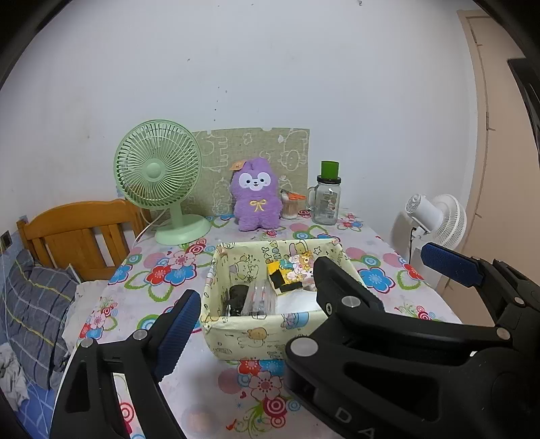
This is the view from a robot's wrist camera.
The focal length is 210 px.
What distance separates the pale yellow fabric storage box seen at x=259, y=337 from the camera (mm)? 198 millimeters
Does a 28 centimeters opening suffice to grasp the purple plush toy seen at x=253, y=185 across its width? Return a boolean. true
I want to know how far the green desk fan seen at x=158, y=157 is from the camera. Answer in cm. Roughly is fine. 37 centimeters
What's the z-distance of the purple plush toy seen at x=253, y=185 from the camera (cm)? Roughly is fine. 56 centimeters
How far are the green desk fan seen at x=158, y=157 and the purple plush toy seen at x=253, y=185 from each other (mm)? 272 millimeters
